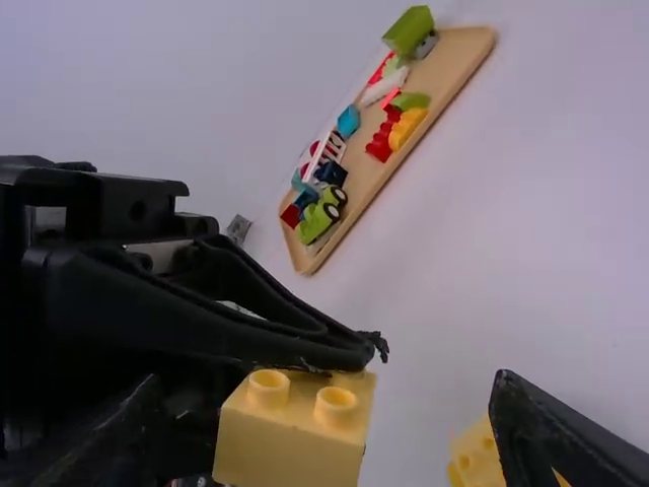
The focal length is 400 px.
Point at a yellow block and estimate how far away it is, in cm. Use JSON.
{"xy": [289, 446], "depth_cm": 8.6}
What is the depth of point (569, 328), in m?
0.229
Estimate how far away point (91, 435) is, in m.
0.067
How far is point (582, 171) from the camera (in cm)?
27.3
